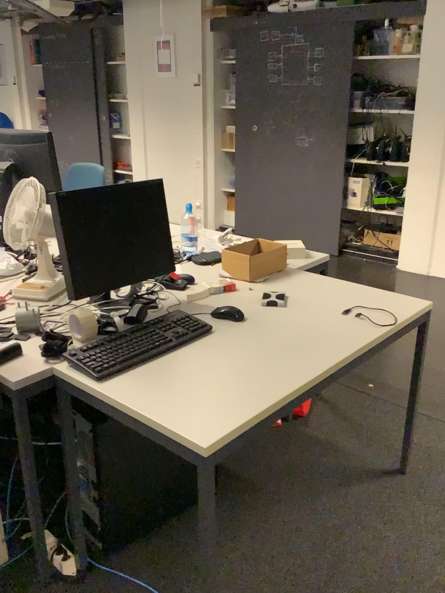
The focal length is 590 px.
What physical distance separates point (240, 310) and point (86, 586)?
3.30 ft

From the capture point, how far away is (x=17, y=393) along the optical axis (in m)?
1.66

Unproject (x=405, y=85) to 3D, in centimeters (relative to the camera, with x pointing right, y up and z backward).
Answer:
(142, 164, -455)

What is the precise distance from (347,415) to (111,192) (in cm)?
155

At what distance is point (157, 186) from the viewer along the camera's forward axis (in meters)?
2.16

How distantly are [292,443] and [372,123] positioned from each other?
10.6 ft

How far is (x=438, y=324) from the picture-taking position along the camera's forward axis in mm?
3478

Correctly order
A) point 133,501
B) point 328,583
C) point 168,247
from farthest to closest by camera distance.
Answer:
1. point 168,247
2. point 133,501
3. point 328,583

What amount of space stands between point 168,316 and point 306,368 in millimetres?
529

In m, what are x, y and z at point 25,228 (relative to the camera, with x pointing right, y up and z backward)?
(-0.74, 0.26, -2.18)

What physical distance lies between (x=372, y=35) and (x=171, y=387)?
12.9 feet

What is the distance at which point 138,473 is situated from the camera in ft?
6.47

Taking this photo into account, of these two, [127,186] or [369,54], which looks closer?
[127,186]

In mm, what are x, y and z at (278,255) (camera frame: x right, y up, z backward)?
(235, 170, -2440)

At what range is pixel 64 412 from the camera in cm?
189

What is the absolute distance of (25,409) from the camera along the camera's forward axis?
7.62 feet

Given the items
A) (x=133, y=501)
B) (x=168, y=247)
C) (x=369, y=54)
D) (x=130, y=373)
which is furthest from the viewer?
(x=369, y=54)

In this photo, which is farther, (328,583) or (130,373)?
(328,583)

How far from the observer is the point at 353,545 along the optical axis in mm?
1992

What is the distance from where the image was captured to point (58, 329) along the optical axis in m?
1.86

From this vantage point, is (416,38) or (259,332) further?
(416,38)

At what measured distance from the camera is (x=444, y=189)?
14.4ft

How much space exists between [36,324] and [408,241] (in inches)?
139
